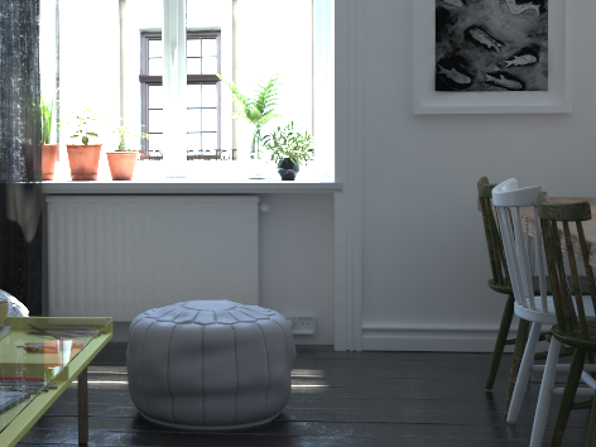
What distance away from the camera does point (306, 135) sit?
208 inches

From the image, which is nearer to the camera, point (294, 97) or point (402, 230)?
point (402, 230)

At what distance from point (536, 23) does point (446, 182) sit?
81 centimetres

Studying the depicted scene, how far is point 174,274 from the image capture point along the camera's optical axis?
5.17 metres

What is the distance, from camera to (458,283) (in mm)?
5146

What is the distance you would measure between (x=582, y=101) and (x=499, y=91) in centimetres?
36

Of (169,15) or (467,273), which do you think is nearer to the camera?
(467,273)

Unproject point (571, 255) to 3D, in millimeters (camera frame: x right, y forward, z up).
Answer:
(729, 3096, -84)

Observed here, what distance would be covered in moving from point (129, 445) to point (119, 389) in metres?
0.76

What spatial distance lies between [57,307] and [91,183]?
2.03 feet

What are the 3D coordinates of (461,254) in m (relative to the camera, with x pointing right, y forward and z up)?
(0.73, 5.14, -0.14)

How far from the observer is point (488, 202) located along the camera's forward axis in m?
4.12

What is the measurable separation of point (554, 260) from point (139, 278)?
8.00ft

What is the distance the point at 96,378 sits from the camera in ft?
14.8

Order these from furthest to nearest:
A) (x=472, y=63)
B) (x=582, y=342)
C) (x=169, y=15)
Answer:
(x=169, y=15) > (x=472, y=63) > (x=582, y=342)

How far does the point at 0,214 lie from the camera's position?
5.01m

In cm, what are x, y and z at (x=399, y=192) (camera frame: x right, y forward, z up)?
(45, 511, 14)

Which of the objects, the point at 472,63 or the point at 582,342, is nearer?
the point at 582,342

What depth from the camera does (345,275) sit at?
5.12 meters

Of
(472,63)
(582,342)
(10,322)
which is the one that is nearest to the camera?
(582,342)

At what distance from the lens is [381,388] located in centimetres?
444

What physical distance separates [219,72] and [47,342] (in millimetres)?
4143

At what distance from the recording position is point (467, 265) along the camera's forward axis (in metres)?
5.14
